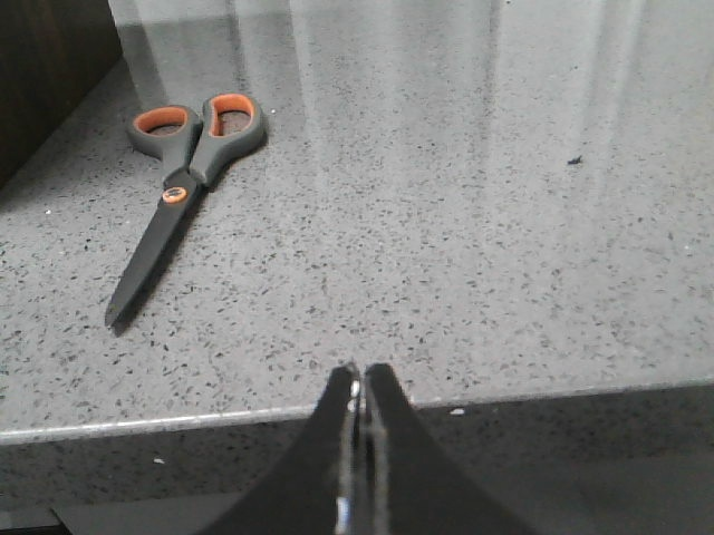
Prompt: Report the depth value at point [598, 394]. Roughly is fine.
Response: 162 mm

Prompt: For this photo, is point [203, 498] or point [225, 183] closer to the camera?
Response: point [203, 498]

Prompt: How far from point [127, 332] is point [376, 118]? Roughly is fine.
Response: 196 mm

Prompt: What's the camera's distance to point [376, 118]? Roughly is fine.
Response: 328 mm

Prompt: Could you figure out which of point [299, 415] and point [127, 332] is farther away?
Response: point [127, 332]

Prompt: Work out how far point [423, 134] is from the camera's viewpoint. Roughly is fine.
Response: 307 mm

